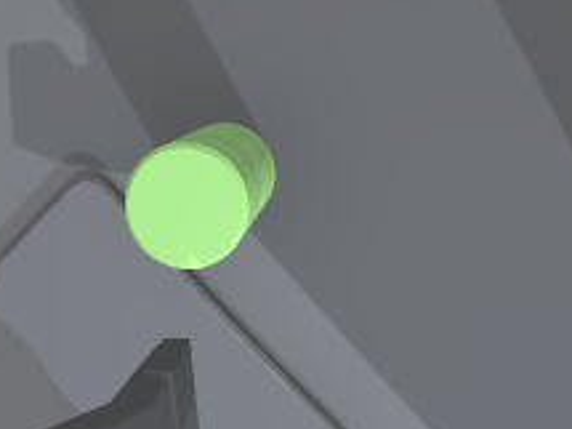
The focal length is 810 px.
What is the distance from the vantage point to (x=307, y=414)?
27.2 centimetres

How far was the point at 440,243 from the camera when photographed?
264 mm

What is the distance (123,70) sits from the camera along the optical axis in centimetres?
26.4

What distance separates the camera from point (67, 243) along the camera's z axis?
10.58 inches

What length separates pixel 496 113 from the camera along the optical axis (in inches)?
10.01

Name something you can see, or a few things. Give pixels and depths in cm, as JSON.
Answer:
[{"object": "phone", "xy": [110, 323], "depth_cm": 27.3}, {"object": "cylinder", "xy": [198, 195], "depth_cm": 20.5}]

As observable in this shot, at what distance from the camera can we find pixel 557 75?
250 mm

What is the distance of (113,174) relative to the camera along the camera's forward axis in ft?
0.889

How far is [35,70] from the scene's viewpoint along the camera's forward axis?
0.267m
